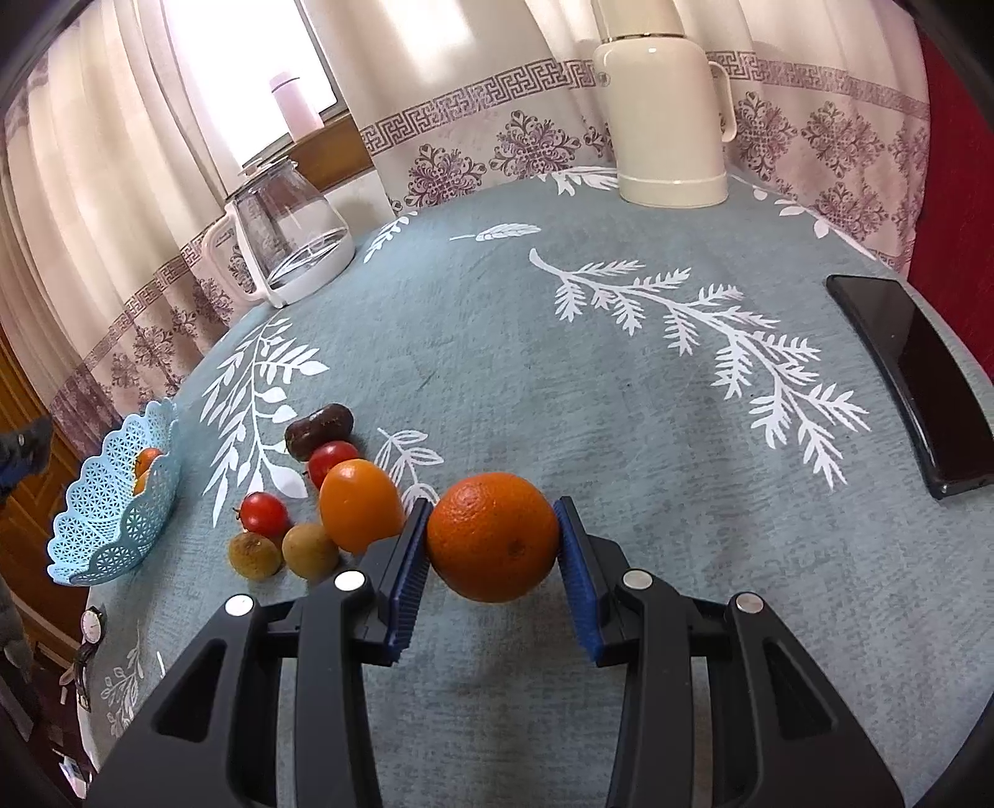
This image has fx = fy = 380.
- Sorting the red tomato at 333,452 and the large orange at 491,528 by pixel x in descending order, which comes first, the red tomato at 333,452 or the large orange at 491,528?
- The large orange.
- If the large orange at 491,528 and the round orange at 360,506 were lined up directly in front of the lens without changing how far each is from it, which would be at least partly hidden, the round orange at 360,506 or the large orange at 491,528?
- The round orange.
- Suppose a calibration error shifted a marker from the large orange at 491,528 to the red tomato at 333,452. In which direction is the shift, left or right?
- Left.
- Would an on-camera flash light the large orange at 491,528 more strongly than the round orange at 360,506?
- Yes.
